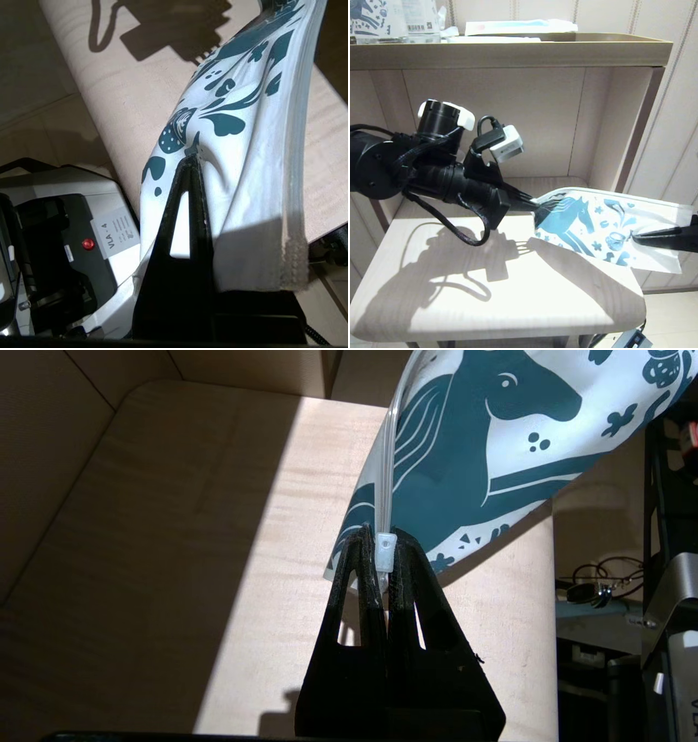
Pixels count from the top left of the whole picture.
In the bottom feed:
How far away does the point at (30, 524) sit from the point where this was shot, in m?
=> approximately 0.235 m
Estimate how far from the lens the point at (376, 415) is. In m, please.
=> approximately 0.284 m
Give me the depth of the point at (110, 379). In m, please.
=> approximately 0.277 m
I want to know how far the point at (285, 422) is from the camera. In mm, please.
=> approximately 283 mm
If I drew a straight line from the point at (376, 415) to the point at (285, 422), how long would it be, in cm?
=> approximately 7.3 cm
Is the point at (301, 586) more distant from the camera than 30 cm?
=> no
